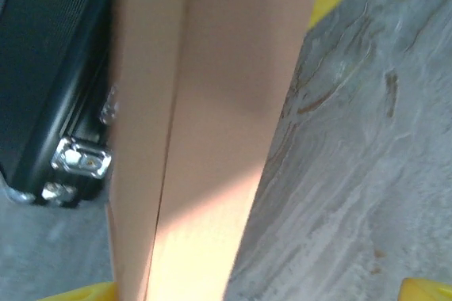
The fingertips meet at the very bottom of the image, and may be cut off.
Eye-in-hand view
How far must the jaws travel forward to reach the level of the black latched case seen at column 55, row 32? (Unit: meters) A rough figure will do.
About 0.18 meters.
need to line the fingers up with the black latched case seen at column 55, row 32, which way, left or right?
It's left for the black latched case seen at column 55, row 32.
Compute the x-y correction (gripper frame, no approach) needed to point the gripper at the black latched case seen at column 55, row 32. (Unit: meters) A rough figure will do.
The alignment correction needed for the black latched case seen at column 55, row 32 in the gripper's own frame is 0.15 meters left and 0.07 meters up.
